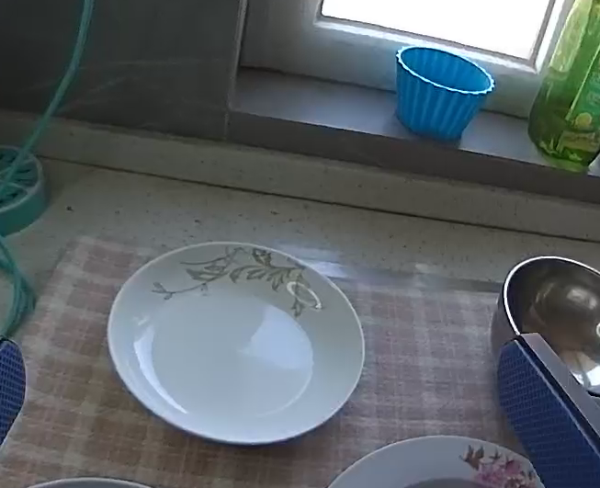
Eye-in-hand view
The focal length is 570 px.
How much depth separates the spot at x=496, y=323 from the spot at x=515, y=26? Reply in plain English.
Answer: I'd say 23.7 cm.
From this vantage point, how far off is the spot at x=359, y=50? Reply in plain English.
Answer: It's 63.4 cm away.
How far is the spot at x=282, y=212 from where the picture was taken? Reply in plain English.
Answer: Roughly 59.3 cm.
Need to know the nearer one: the spot at x=350, y=357 or the spot at x=281, y=230. Reply in plain English.
Answer: The spot at x=350, y=357 sits closer.
How far does the camera sit from the spot at x=143, y=141? Reply in plain English.
Answer: 56.9 cm.
What distance separates the spot at x=515, y=26 from the spot at x=143, y=141? Reply in plain English.
Answer: I'd say 47.8 cm.
Any idea how far the spot at x=359, y=50 is from the spot at x=496, y=323? Reply in plain English.
Answer: roughly 37.4 cm
Calculate the distance from the spot at x=281, y=230 to the spot at x=282, y=212. Reply in plain English.
Answer: Best guess: 2.7 cm.
